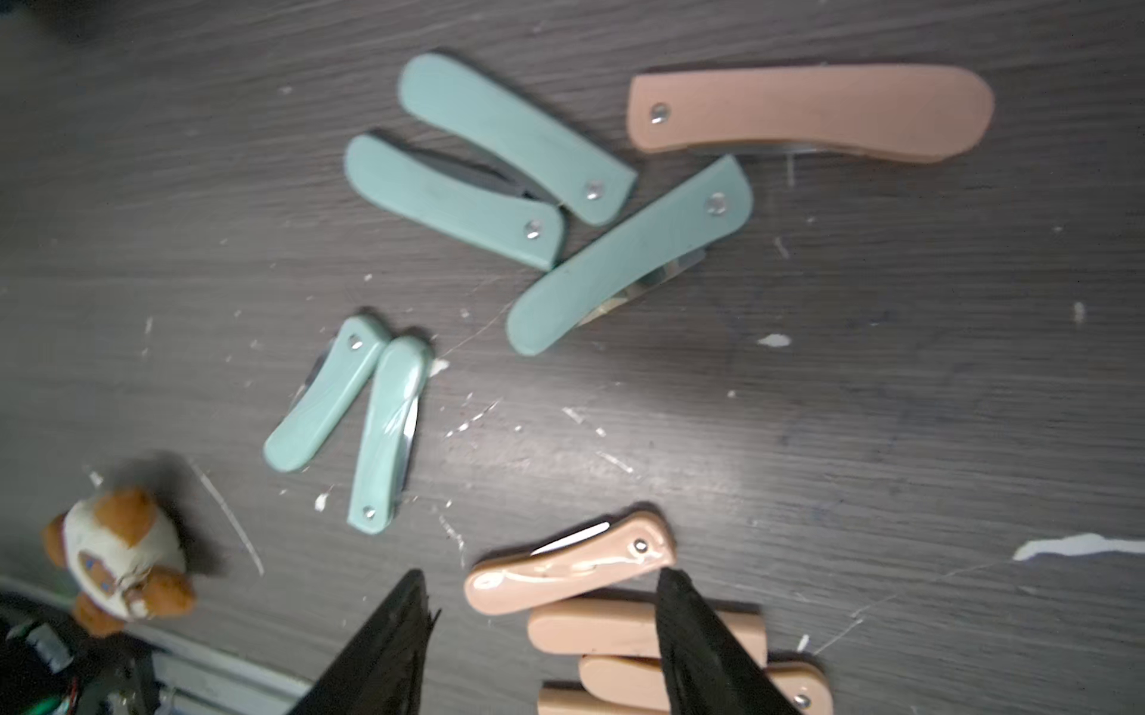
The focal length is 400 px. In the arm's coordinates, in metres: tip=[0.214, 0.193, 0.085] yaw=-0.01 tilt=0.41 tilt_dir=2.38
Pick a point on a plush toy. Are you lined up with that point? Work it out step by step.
Plush toy: at (121, 556)
Spot straight below the gripper: (612, 455)
Offset right in the image ~ -0.261 m
Offset up in the image ~ -0.073 m
Image right, in the arm's axes = (cos(yaw), sin(yaw)) = (cos(-0.01), sin(-0.01)) = (1.000, -0.010)
Image up, in the arm's axes = (-sin(yaw), cos(yaw)) = (0.010, 1.000)
Move = offset right * image right + offset up * image up = -0.261 * (1.000, -0.010) + (-0.073) * (0.010, 1.000) = (-0.262, -0.070) m
Target = tip + move = (0.214, 0.193) + (-0.262, -0.070) = (-0.048, 0.123) m
Distance to move = sqrt((-0.262)**2 + (-0.070)**2) = 0.271 m
Lined up (within 0.02 m)? 0.271 >= 0.02, so no
